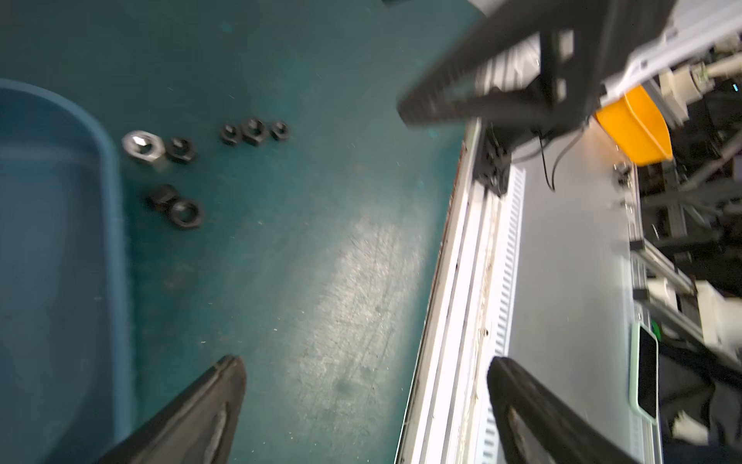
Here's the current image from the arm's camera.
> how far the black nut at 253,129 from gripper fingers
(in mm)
248mm, roughly.
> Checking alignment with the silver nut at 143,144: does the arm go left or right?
left
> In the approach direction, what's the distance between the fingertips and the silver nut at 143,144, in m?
The silver nut at 143,144 is 0.163m ahead.
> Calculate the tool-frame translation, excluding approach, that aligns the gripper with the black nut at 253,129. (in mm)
You'd move 115mm left and 50mm up.
